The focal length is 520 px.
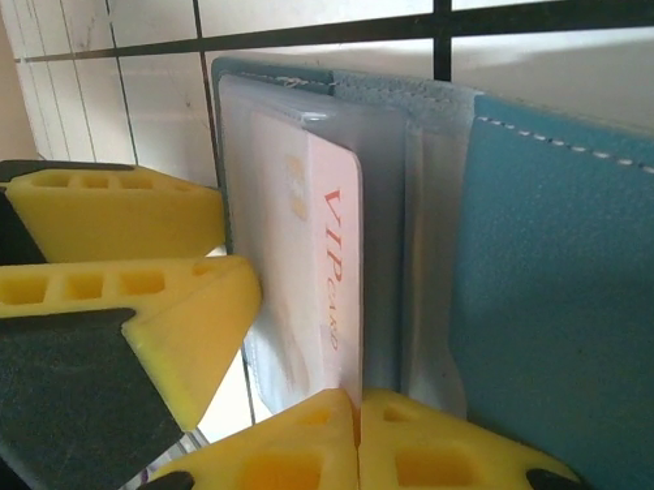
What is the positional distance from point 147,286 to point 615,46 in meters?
0.104

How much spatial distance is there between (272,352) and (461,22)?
3.66 inches

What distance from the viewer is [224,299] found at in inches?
4.96

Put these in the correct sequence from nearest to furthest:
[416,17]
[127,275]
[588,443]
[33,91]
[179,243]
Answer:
[588,443], [416,17], [127,275], [179,243], [33,91]

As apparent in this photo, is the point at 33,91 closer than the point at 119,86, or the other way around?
the point at 119,86

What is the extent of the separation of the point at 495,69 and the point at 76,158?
385 mm

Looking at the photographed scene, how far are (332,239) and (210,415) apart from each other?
211 millimetres

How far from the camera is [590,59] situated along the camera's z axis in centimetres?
6.3

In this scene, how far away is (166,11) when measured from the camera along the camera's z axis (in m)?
0.174

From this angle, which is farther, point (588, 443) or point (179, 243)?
point (179, 243)

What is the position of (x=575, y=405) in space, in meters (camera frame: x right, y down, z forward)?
(0.031, 0.020, 0.063)

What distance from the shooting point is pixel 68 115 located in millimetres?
372

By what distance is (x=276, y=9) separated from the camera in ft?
0.391

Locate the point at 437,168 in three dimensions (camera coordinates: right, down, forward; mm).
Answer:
(18, -12, 81)

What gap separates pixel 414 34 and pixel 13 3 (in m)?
0.502

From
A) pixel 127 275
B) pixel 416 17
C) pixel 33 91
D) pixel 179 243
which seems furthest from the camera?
pixel 33 91

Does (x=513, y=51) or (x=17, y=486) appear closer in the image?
(x=513, y=51)

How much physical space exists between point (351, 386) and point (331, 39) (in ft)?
0.225

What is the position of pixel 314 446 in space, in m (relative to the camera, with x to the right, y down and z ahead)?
(-0.002, 0.027, 0.071)

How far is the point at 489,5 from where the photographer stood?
0.073 meters

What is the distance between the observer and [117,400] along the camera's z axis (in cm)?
11.1

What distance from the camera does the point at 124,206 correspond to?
0.156 metres

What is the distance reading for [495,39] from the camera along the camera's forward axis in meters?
0.074
